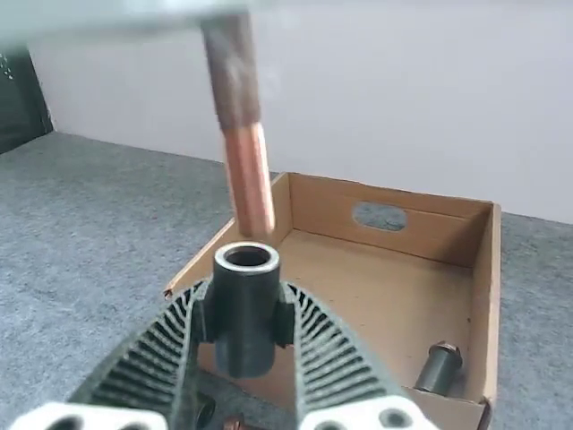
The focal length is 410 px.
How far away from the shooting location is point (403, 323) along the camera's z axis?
298 millimetres

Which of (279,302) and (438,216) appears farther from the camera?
(438,216)

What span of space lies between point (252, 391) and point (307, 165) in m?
0.304

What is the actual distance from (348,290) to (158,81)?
38.7 centimetres

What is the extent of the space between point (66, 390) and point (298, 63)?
366 mm

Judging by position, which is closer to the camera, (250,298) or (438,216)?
(250,298)

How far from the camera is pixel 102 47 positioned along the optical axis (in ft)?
1.841

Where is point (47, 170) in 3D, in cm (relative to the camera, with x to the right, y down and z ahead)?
(-33.2, -5.2, 58.2)

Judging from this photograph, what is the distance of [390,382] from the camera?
83 millimetres

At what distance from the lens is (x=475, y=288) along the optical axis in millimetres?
304

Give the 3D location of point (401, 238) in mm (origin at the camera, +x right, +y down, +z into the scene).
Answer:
(108, 28, 363)

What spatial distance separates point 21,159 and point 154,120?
22.8 cm

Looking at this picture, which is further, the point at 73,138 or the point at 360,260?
the point at 73,138

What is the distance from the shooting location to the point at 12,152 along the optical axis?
65.2 cm

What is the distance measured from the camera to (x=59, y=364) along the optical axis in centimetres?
28.9

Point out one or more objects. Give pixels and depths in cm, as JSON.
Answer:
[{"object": "dark sleeve", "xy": [247, 336], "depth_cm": 11.2}]

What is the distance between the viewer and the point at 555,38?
334 mm

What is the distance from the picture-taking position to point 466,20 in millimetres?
357
